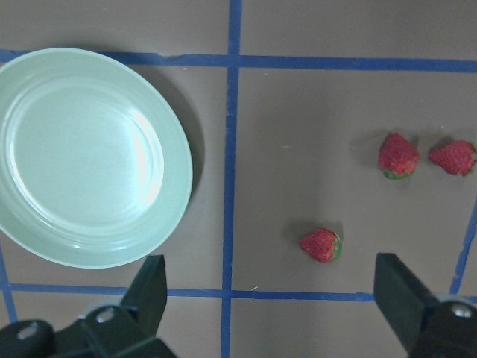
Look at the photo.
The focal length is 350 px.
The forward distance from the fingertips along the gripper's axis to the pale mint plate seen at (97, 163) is 16.0 cm.
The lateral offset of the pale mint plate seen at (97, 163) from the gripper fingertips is 14.8 cm left.
